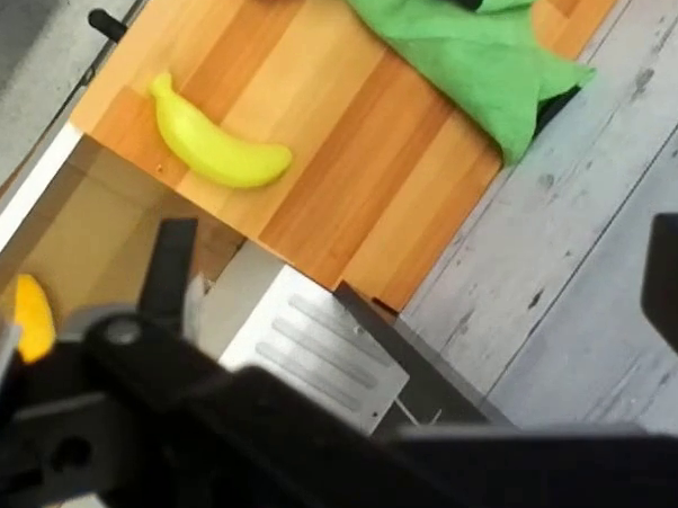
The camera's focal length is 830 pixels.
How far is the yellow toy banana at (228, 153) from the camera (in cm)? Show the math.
Actual size ≈ 8.3 cm
Endpoints: (153, 107), (274, 182)
Size in the image = √((274 - 153)² + (182 - 107)²) = 142 px
Depth = focal length × actual size / size in the image = 830 × 8.3 / 142 = 48.5 cm
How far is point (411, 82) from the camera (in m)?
0.51
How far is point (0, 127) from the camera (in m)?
1.01
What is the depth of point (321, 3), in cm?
49.3
